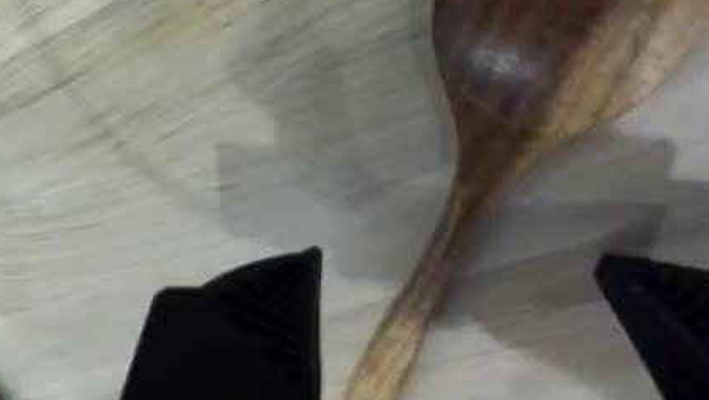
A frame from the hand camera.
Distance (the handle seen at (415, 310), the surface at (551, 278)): 0.051 m
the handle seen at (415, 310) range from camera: 0.231 m
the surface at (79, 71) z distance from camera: 0.204 m
